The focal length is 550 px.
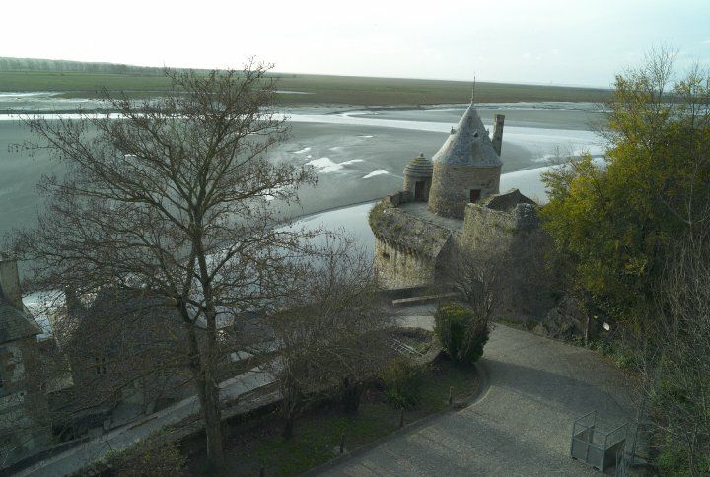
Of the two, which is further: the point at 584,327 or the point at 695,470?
the point at 584,327

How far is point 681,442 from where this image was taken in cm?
941

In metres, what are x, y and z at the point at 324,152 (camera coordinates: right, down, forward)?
(-2.64, -7.57, 48.41)

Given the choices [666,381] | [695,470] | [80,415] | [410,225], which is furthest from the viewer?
[410,225]

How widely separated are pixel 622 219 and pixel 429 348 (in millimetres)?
6391

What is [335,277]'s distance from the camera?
13406 mm

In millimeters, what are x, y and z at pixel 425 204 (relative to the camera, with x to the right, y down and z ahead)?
(3368, -1625, 26344)

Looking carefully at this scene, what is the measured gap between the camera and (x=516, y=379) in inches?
588

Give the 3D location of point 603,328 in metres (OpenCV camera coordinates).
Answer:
(7.67, 2.79, 17.05)

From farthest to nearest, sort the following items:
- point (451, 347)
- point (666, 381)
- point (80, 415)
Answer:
1. point (451, 347)
2. point (80, 415)
3. point (666, 381)

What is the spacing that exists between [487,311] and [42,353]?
1097 centimetres

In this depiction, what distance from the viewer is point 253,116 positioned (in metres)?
9.80

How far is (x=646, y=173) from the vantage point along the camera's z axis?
1434 cm

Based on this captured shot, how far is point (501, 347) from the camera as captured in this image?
17.2m

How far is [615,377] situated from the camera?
14875mm

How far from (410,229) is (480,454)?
11785 millimetres

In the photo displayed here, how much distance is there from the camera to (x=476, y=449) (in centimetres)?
1174

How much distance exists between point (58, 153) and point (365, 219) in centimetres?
2310

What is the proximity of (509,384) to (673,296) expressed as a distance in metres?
5.68

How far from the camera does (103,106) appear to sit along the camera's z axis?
35.4 ft

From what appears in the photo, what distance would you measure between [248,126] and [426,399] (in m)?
8.38

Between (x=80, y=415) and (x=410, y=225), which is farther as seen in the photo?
(x=410, y=225)

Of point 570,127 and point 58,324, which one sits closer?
point 58,324
